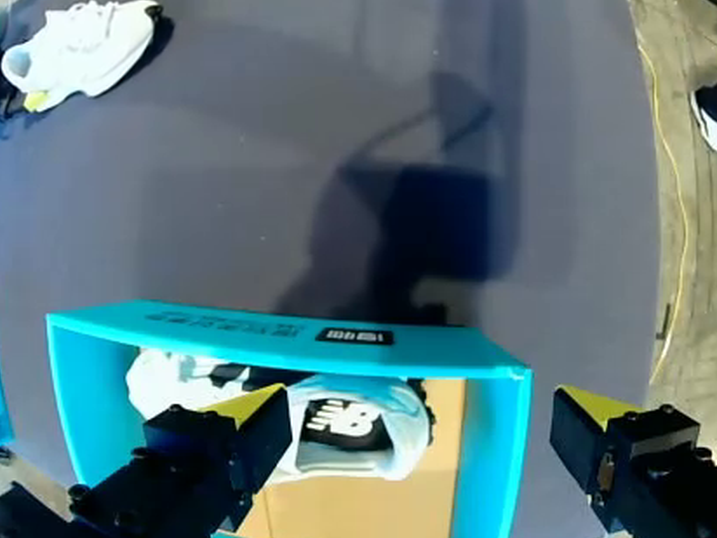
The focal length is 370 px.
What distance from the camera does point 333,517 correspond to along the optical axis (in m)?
0.347

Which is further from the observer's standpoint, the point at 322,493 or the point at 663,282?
the point at 663,282

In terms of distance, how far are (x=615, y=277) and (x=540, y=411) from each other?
0.553 feet

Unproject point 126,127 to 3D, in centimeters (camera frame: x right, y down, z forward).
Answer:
(-29.7, -16.4, 36.6)

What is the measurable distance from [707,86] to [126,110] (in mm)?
2173

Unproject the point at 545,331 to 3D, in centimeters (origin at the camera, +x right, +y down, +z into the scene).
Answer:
(18.7, 6.6, 33.5)

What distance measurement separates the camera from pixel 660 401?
1.053m

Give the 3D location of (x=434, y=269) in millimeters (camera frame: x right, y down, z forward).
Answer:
(71, 0, 342)

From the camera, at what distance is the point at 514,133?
13.20 inches

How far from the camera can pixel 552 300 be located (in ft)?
1.097

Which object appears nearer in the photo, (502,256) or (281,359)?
(281,359)

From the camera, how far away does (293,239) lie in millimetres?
351

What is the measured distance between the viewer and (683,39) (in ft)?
3.292

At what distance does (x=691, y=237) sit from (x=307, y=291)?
1.555m

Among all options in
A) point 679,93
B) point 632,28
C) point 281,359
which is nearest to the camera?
point 281,359

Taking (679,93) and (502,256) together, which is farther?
(679,93)

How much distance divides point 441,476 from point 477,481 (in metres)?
0.080

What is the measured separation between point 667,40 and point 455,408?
1.919 meters

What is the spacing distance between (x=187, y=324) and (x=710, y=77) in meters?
2.229

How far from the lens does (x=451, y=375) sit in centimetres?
20.2

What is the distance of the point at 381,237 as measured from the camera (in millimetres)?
345

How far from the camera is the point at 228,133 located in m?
0.356

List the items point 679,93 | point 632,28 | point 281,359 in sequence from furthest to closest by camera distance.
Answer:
point 679,93 → point 632,28 → point 281,359
